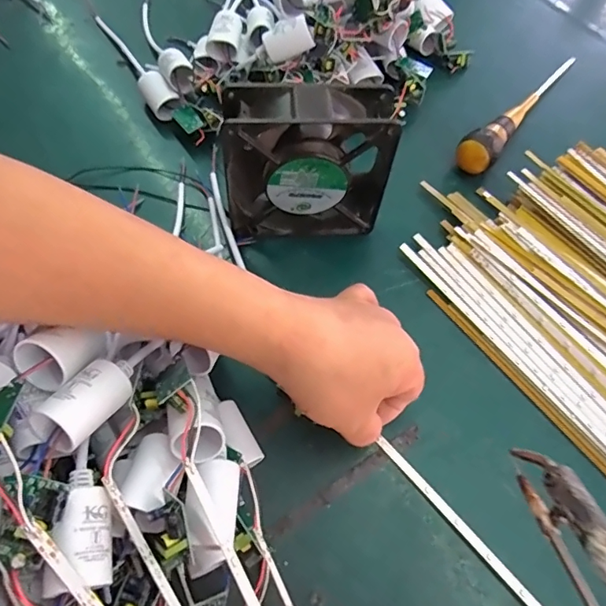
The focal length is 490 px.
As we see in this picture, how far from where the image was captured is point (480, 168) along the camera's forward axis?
0.444 m

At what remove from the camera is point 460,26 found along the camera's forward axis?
57.3 centimetres

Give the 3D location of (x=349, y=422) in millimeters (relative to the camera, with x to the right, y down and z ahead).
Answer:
(26, 67, 273)

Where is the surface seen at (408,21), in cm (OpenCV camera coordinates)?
(10.6, -28.2, 48.9)

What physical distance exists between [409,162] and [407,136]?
38 mm

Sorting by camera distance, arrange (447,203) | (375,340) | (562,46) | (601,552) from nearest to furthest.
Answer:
(601,552)
(375,340)
(447,203)
(562,46)

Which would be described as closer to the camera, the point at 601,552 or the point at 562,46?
the point at 601,552

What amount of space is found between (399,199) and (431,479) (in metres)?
0.240

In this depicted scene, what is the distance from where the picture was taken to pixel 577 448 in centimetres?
33.1

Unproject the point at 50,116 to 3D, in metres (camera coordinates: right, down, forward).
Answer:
(-0.245, -0.180, 0.473)

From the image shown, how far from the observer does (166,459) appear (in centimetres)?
25.4

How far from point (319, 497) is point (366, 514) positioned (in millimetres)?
32

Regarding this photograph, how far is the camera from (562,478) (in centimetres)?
20.3

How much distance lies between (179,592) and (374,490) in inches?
5.08

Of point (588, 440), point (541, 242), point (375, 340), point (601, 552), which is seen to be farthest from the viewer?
point (541, 242)

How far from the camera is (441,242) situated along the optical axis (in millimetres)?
407

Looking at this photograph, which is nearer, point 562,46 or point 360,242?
point 360,242

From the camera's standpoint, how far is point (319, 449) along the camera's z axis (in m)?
0.329

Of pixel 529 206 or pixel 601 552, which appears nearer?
pixel 601 552

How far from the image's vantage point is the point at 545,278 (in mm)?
381

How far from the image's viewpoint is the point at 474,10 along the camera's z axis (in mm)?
599

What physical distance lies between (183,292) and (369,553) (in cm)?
20.1

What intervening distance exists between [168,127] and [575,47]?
484 mm
